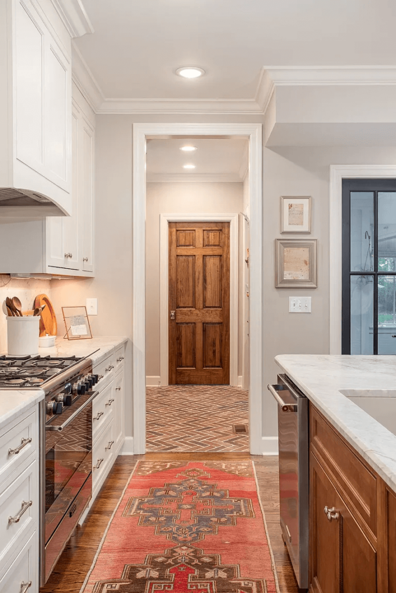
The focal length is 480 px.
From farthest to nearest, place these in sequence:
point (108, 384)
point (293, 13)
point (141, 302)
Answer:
point (141, 302)
point (108, 384)
point (293, 13)

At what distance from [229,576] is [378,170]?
3.08m

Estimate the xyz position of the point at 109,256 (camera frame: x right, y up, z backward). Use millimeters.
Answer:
(-700, 313, -3797)

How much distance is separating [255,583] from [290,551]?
0.20m

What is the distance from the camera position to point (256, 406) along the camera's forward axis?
378 centimetres

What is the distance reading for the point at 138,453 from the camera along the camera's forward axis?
3.77 m

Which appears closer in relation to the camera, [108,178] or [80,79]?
[80,79]

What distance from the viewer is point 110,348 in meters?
3.10

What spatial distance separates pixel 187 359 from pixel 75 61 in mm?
4334

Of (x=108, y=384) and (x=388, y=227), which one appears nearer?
(x=108, y=384)

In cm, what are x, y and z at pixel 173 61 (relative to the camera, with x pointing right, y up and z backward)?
(-16, 151, -308)

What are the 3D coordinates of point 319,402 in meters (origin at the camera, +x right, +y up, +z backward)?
(0.40, -0.35, -1.57)

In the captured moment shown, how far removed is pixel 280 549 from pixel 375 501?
4.86ft

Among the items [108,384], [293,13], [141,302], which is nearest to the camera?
[293,13]

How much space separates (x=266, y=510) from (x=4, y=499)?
5.88 ft

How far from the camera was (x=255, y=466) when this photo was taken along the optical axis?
352 cm

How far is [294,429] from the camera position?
198 centimetres

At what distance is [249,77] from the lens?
331 centimetres

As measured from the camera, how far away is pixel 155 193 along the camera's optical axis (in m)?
6.37

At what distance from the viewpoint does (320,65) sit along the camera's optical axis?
3.15m

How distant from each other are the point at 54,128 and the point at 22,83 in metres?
0.43

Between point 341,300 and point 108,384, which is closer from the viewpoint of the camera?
point 108,384

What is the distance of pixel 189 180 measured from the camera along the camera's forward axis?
20.8 feet
